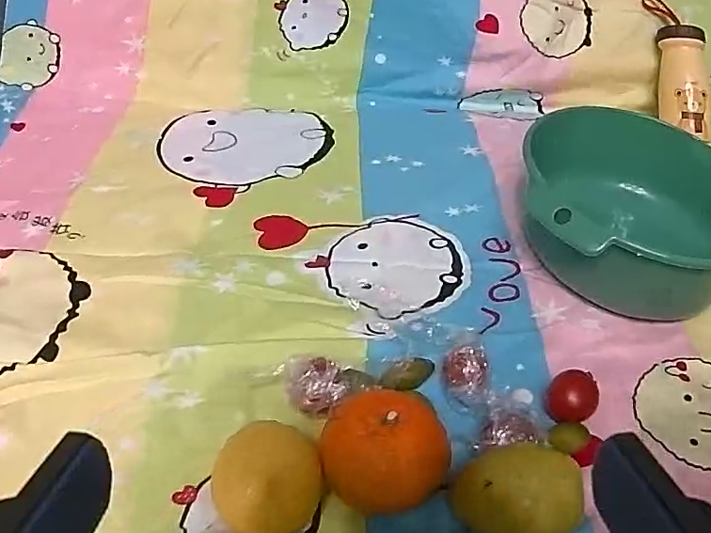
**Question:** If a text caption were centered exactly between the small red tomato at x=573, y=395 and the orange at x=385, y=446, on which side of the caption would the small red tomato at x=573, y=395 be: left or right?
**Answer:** Right

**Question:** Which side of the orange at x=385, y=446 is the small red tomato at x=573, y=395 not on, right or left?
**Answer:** Left

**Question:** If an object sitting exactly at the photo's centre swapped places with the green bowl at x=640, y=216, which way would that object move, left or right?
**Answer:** Right

